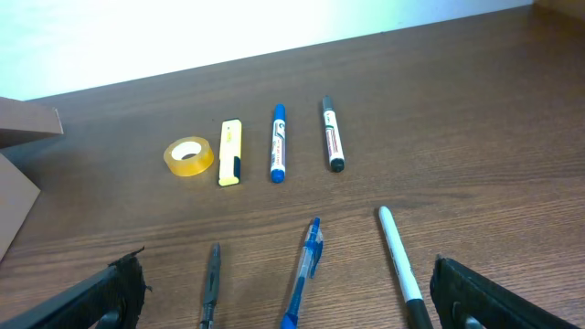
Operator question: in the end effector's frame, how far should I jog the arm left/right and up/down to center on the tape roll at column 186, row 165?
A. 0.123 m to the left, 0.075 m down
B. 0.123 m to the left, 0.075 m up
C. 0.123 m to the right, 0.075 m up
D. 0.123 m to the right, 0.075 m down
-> A.
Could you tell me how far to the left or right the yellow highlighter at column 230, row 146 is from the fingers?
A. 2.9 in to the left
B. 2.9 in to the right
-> A.
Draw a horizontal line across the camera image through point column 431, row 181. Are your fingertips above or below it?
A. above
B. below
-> B.
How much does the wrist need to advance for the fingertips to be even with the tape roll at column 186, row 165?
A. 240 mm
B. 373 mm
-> A.
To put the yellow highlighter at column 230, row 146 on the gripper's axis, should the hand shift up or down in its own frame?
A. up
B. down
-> B.
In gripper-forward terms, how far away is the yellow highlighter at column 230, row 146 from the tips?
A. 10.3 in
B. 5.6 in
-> A.
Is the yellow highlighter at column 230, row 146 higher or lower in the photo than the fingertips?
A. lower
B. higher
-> B.
